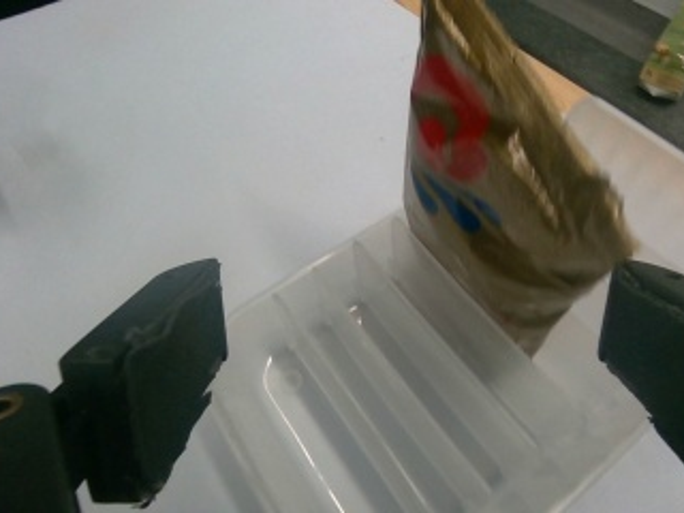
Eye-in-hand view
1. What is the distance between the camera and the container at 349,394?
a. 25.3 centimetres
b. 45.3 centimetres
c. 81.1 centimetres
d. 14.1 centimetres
a
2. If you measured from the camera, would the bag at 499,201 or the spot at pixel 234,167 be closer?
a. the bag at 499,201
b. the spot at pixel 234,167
a
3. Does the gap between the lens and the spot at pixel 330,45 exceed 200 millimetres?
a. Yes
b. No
a
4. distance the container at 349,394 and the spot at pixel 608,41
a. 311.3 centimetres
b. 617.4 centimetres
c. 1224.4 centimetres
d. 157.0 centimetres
d
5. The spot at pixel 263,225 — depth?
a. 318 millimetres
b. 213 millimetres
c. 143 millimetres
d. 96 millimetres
a
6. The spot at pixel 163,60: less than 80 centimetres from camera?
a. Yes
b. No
a
